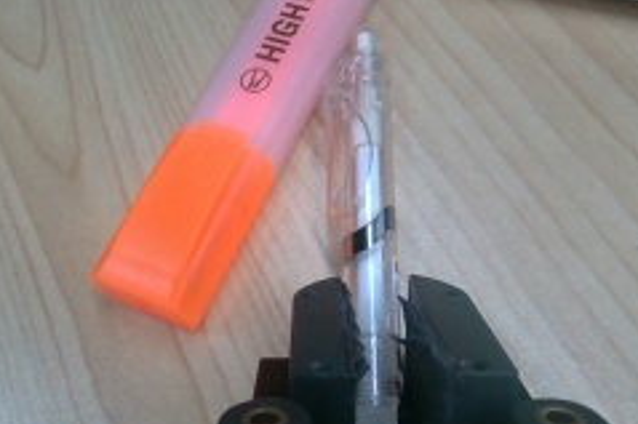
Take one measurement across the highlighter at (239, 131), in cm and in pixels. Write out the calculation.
True size ~ 2.2 cm
Opposite edges: (195, 108), (287, 157)
Size in pixels = sqrt((287 - 195)**2 + (157 - 108)**2) = 104 px
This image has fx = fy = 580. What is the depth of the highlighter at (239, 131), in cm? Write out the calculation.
Distance = focal length * true size / size in pixels = 580 * 2.2 / 104 = 12.3 cm
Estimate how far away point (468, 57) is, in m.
0.149
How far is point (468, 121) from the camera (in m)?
0.141
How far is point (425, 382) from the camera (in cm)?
7.9
